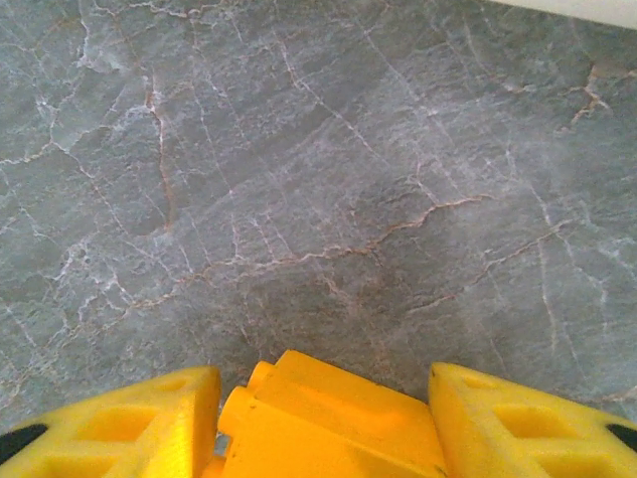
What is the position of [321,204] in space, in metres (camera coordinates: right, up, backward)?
(0.001, 0.009, -0.099)

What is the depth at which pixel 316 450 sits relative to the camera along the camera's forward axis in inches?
2.78

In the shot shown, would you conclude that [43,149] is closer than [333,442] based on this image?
No

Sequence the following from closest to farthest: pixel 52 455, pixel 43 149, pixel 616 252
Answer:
pixel 52 455, pixel 616 252, pixel 43 149

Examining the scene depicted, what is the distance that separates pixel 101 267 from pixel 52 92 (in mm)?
51

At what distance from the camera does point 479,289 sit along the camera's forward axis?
0.09m

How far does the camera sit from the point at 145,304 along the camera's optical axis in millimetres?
109

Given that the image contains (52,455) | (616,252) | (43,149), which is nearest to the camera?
(52,455)

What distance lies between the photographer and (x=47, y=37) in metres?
0.11

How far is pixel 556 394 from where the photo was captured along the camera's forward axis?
0.301 feet

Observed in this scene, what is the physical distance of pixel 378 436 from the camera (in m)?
0.07

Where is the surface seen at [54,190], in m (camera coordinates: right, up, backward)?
(-0.075, 0.014, -0.112)

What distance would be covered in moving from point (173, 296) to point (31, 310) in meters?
0.04

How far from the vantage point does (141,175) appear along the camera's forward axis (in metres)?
0.11

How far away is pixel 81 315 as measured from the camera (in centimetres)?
11.2

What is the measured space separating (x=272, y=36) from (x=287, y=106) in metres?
0.02

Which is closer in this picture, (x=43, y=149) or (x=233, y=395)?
(x=233, y=395)

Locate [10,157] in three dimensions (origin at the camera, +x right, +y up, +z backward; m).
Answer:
(-0.089, 0.024, -0.114)

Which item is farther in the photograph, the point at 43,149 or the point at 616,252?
the point at 43,149

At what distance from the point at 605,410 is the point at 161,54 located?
0.14m

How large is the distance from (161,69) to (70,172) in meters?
0.04

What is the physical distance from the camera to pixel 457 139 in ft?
0.31

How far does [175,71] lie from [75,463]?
9.0cm
